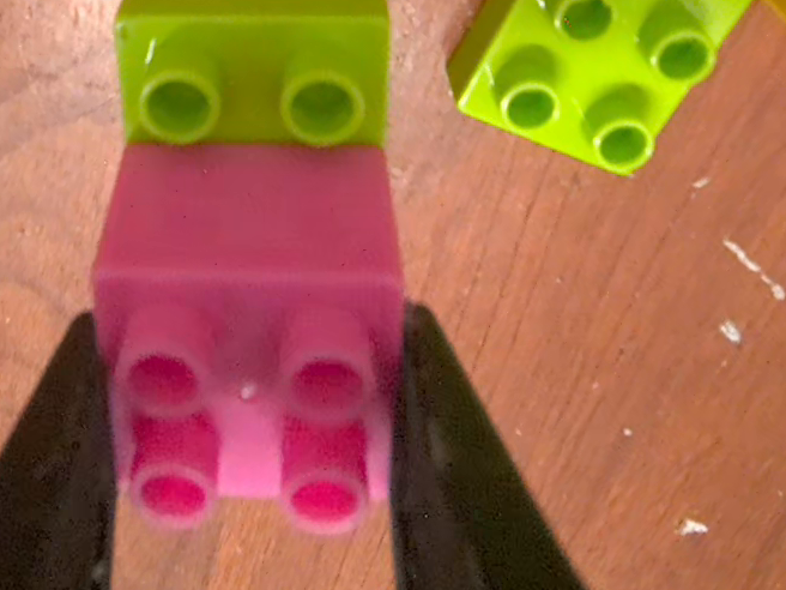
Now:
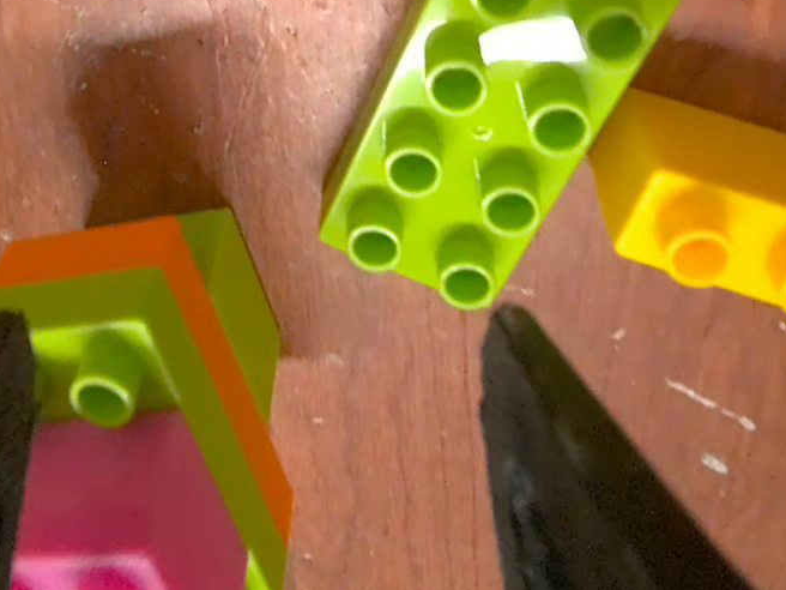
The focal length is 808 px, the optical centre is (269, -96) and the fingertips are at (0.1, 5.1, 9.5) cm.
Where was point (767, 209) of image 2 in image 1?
out of view
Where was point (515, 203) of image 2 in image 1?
[689, 48]
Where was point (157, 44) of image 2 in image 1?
out of view
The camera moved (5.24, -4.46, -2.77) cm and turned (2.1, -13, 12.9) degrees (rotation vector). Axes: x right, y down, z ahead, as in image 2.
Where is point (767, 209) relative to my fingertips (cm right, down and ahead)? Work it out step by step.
Match in image 1: out of view, so can't triangulate
Depth ≈ 11.1 cm
Right of the camera ≈ 6.9 cm
Down from the camera ≈ 3.9 cm
Offset = (right, down, depth) − fingertips = (6.9, 3.9, 11.1) − (0.1, 5.1, 9.5) = (6.8, -1.2, 1.6) cm
Is that point where the fingertips would close? no
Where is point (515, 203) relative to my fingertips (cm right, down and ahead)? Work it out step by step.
Match in image 1: (689, 48)
Lens distortion: small
Corrected for the turn = (689, 48) rotated by (-2.1, 13, -12.9) degrees = (992, -32)
Shift in x = 992 − 515 = 477 px
Pixels from centre = 992 − 269 = 723 px
Depth = (focal length × move right − pixels from centre × move ahead) ÷ shift = (808 × 5.24 − 723 × (-2.77)) ÷ 477 = (4233.92 − (-2002.71)) ÷ 477 = 6236.63 ÷ 477 = 13.1 cm
Right of the camera ≈ 4.0 cm
Down from the camera ≈ 4.5 cm
Offset = (right, down, depth) − fingertips = (4.0, 4.5, 13.1) − (0.1, 5.1, 9.5) = (3.9, -0.6, 3.6) cm
Is that point where the fingertips would close? no
